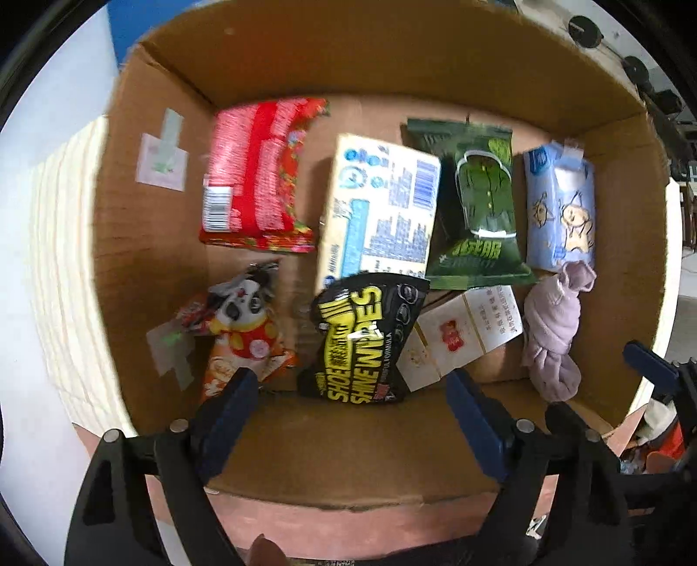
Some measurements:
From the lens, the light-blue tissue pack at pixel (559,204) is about 5.8 inches away.
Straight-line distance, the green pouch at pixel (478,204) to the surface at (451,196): 0.7 inches.
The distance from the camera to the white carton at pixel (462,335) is 7.3 inches.
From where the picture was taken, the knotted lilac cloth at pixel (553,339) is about 6.1 inches away.
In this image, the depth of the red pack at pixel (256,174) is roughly 5.4 inches.
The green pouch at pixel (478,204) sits 5.3 inches from the camera.
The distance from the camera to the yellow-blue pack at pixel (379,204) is 5.2 inches.
